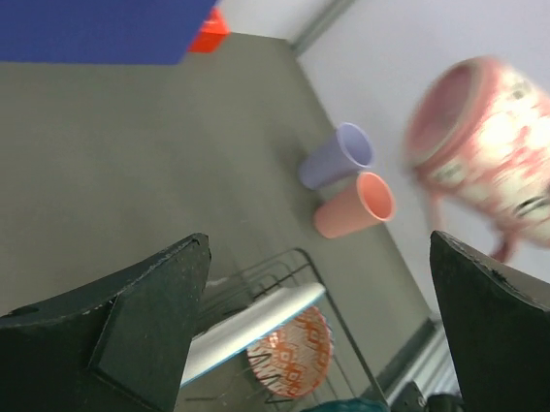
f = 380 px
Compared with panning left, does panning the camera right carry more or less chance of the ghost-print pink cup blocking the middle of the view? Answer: more
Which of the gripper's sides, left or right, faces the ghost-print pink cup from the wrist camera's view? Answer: right
